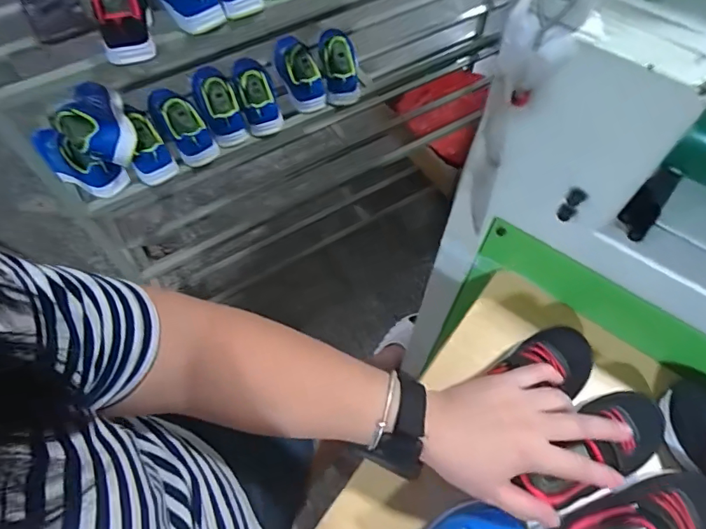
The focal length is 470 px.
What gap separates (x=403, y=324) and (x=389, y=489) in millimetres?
810

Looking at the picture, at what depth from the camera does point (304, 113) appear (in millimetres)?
930

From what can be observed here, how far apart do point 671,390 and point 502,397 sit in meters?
0.220

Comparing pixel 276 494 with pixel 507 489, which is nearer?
pixel 507 489

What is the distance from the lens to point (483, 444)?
0.381 metres

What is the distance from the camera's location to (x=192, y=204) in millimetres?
1542

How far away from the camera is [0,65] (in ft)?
2.086

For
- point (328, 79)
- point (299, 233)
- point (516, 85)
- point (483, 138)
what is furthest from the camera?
point (299, 233)

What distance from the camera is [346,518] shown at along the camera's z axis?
0.439m

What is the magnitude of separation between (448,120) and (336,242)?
0.465 m

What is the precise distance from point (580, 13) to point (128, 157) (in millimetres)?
689

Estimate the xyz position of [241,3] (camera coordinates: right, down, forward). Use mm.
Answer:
(-155, -362, 651)

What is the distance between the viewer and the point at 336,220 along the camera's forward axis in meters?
1.382

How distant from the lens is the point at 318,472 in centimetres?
61.7

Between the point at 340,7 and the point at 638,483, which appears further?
the point at 340,7

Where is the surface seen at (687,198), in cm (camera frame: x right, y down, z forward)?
(32.3, -6.4, 45.3)

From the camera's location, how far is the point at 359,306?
1.413m

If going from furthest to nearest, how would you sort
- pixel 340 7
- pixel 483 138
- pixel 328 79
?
1. pixel 340 7
2. pixel 328 79
3. pixel 483 138

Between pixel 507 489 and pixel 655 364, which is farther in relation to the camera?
pixel 655 364

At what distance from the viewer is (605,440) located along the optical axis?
390 millimetres

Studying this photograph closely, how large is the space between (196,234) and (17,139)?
77.8 cm

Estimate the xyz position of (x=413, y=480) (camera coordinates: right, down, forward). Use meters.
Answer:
(0.057, 0.206, 0.448)

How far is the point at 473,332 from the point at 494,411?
0.147 metres
